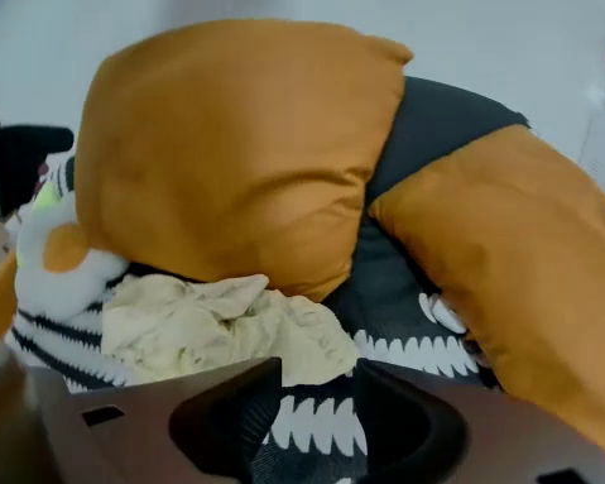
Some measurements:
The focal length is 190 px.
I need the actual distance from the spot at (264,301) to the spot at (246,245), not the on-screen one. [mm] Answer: 62 millimeters
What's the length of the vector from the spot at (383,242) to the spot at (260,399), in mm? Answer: 280 millimeters
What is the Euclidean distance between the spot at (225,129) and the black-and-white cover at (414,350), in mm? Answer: 295 millimeters
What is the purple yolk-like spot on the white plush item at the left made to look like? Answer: The spot is orange rather than purple, and it makes the item look like a fried egg.
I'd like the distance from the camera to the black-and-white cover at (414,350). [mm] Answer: 159 millimeters
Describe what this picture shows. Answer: A gripper's dark jaws point toward a crumpled pale yellow cloth lying on black-and-white patterned fabric, with orange cushions behind and to the right and a plush item resembling a fried egg on the left.
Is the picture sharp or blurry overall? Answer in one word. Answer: Blurry
